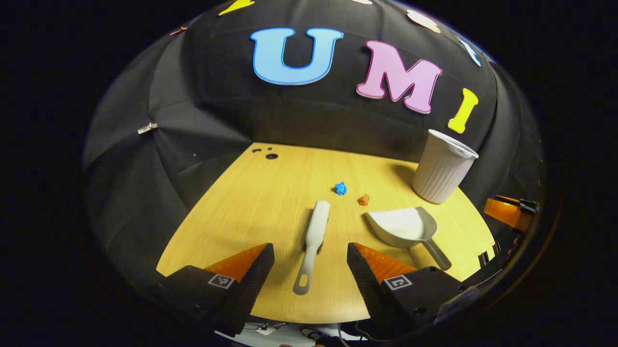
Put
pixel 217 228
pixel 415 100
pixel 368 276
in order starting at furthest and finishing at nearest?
1. pixel 415 100
2. pixel 217 228
3. pixel 368 276

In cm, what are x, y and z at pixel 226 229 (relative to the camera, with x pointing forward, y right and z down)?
(30.6, -19.2, 14.3)

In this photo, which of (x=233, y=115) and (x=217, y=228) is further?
(x=233, y=115)

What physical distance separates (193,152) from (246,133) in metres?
0.281

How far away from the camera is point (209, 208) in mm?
350

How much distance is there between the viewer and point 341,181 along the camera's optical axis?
0.481 metres

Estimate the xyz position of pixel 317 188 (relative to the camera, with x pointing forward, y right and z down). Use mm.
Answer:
(475, 29, 44)

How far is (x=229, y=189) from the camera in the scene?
428mm

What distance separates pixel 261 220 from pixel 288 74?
0.529 metres

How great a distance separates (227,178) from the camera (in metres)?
0.472

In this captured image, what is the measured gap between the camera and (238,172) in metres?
0.505

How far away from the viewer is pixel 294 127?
0.619 metres

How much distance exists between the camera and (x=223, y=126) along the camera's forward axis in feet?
1.960

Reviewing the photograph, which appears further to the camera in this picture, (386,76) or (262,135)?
(262,135)

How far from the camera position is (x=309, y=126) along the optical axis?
0.606 metres

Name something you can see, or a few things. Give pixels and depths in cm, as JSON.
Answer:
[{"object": "blue scrap", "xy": [341, 188], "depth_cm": 46.5}, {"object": "orange scrap", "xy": [363, 199], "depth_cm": 42.5}, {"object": "wooden desktop", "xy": [251, 202], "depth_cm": 39.4}, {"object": "small white broom", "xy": [313, 238], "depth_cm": 26.6}]

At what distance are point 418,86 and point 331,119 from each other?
0.406m

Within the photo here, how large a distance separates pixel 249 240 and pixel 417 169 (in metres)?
0.616
